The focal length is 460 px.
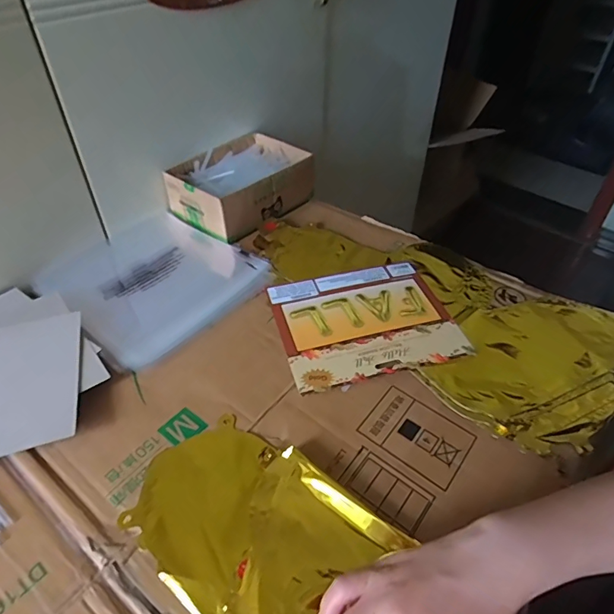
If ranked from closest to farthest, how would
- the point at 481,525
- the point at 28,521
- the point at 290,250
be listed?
the point at 481,525 → the point at 28,521 → the point at 290,250

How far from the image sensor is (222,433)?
0.417m

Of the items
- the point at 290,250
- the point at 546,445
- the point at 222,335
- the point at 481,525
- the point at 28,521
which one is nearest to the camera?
the point at 481,525

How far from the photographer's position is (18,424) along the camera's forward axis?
0.415m

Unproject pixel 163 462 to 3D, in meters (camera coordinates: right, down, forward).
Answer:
(-0.124, 0.134, 0.395)

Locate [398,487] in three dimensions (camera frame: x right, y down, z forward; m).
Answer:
(0.077, 0.152, 0.385)

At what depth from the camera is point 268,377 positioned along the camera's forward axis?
46.1cm

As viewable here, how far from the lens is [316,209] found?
0.706m

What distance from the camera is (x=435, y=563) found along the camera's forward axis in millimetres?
283

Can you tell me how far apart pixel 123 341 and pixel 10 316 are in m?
0.132

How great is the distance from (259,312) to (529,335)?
30.5cm

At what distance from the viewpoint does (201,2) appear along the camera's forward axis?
585mm

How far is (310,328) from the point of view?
0.510 m

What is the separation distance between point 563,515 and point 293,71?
0.753 metres

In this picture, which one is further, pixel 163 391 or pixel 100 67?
pixel 100 67

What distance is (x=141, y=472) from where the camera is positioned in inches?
15.27

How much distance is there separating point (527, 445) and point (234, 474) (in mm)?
265

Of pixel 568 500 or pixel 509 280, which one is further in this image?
pixel 509 280

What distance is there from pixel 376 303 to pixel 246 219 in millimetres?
225

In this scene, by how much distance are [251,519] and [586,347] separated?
40.4 cm

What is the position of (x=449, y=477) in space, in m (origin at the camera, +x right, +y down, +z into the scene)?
(0.123, 0.147, 0.396)

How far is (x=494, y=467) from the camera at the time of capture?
40.4 cm

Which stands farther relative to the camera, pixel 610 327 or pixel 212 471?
pixel 610 327
